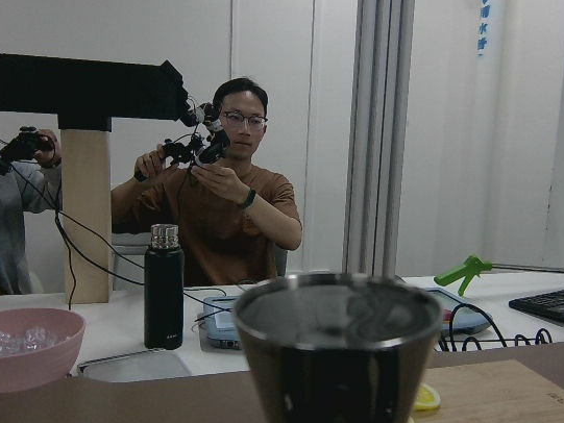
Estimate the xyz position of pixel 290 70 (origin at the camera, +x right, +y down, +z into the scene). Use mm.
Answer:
(43, -727, 2492)

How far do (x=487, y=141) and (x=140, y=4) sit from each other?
72.58 inches

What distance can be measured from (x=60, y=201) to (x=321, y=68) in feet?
5.522

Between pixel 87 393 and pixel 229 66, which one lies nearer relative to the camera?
pixel 87 393

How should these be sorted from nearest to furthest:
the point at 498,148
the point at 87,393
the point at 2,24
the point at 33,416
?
1. the point at 33,416
2. the point at 87,393
3. the point at 2,24
4. the point at 498,148

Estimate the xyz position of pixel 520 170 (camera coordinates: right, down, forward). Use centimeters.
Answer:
(117.6, -20.3, 236.3)

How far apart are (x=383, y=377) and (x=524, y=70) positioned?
2558 mm

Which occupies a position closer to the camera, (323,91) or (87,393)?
(87,393)

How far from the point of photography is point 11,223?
135.7cm

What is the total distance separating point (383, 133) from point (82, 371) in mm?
558

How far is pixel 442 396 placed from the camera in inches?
20.48

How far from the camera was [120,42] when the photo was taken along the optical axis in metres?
2.267

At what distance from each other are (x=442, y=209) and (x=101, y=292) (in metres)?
2.189

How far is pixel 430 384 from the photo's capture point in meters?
0.546

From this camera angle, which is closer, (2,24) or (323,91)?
(2,24)

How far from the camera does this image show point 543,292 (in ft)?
4.328

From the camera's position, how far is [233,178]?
129.0 cm

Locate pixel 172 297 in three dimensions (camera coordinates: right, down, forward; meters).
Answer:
(-0.196, 0.154, 0.872)

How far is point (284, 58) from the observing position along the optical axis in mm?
2474

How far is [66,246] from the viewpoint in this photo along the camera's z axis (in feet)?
3.562

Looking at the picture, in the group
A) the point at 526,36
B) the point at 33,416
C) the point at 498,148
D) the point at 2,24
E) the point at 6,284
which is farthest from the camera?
the point at 498,148

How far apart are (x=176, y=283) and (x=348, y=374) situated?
29.26 inches

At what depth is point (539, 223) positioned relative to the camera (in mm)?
2264
